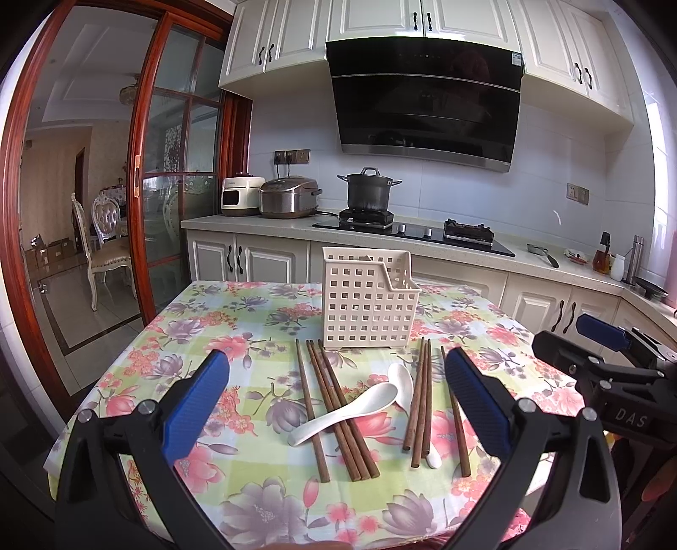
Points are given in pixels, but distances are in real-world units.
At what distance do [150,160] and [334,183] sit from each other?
1.094 meters

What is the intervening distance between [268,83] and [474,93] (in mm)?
1134

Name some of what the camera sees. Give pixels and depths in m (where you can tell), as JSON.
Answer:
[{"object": "floral cloth", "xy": [212, 339], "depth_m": 0.402}, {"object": "rice cooker", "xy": [290, 198], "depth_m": 1.225}, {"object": "cream slotted utensil basket", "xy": [365, 298], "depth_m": 0.379}, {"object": "kitchen counter", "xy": [275, 226], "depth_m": 1.023}, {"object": "hob", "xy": [437, 235]}, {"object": "glass sliding door", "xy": [169, 191]}]

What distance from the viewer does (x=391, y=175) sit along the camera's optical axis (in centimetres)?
135.3

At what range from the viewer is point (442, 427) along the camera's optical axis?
10.04 inches

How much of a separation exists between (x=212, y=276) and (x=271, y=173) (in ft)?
2.620

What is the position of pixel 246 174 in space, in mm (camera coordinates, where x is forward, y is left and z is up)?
(1368, 526, 600)

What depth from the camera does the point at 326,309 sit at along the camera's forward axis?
379 millimetres

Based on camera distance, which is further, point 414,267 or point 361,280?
point 414,267

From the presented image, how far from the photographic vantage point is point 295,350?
399 mm

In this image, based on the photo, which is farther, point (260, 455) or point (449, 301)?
point (449, 301)

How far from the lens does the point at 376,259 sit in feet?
1.447

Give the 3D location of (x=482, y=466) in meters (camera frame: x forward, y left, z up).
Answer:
(0.192, -0.156, -0.202)

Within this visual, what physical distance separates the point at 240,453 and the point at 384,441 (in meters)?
0.154

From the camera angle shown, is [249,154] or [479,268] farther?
[249,154]

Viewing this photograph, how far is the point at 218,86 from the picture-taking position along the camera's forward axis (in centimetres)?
115.8

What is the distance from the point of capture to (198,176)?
143.8 cm

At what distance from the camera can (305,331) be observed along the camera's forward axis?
1.502 feet
